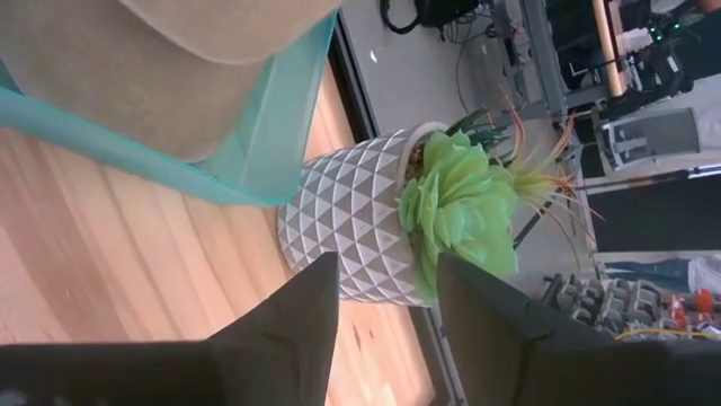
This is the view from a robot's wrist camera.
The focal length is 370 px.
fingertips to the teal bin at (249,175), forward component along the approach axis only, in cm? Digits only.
17.4
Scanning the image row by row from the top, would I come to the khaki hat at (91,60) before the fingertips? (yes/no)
yes
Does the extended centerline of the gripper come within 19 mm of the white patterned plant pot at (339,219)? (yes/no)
no
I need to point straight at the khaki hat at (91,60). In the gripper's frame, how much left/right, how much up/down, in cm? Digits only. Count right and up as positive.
[-13.6, 6.0]
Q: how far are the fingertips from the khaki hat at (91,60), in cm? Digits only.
17.2
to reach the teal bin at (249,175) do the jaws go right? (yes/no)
no
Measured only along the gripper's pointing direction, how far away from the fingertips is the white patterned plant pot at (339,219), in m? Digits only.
0.127
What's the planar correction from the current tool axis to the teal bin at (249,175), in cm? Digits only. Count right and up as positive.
[-9.4, -2.1]
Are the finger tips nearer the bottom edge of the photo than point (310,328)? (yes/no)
no
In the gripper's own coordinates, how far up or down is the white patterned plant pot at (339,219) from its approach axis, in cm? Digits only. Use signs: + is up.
-3.8
